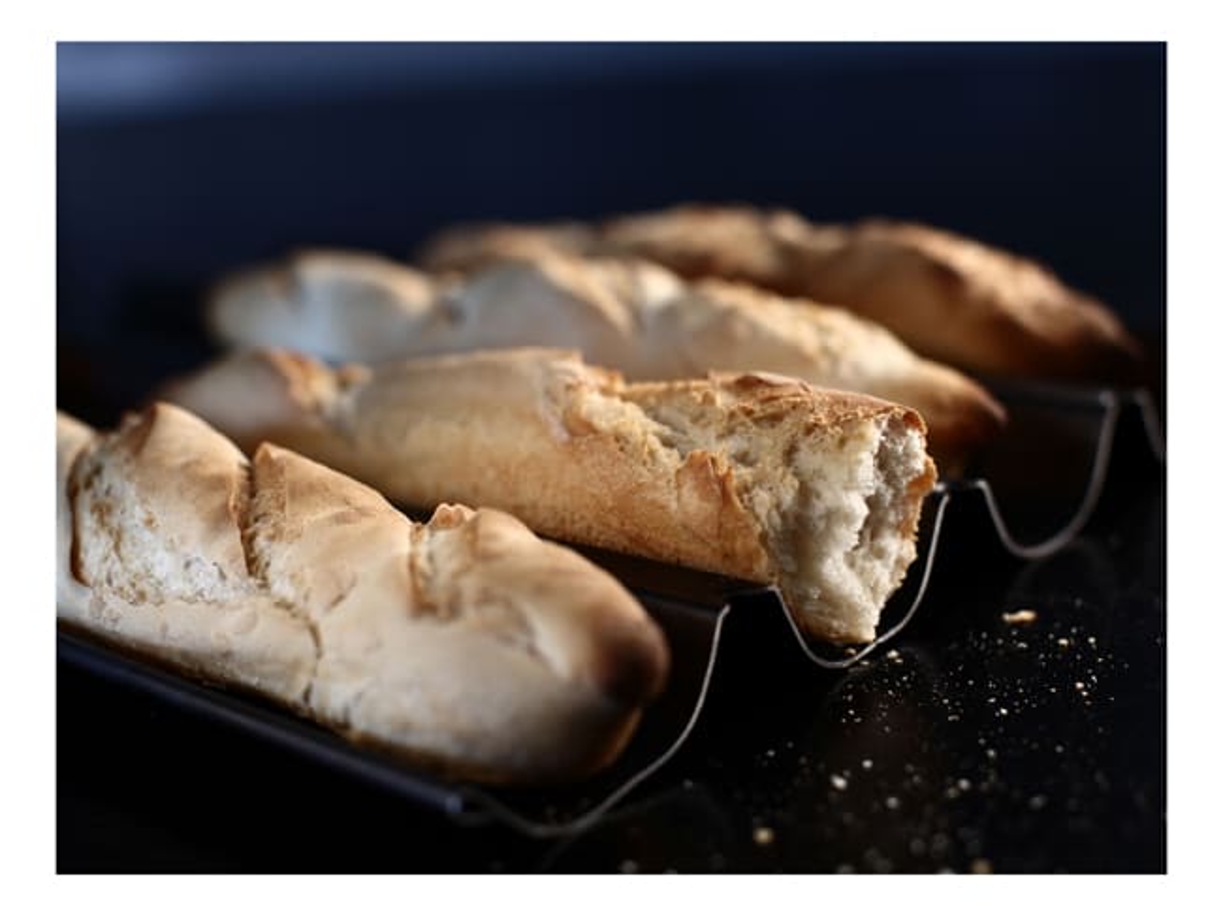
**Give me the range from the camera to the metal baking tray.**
Its depth is about 743 mm.

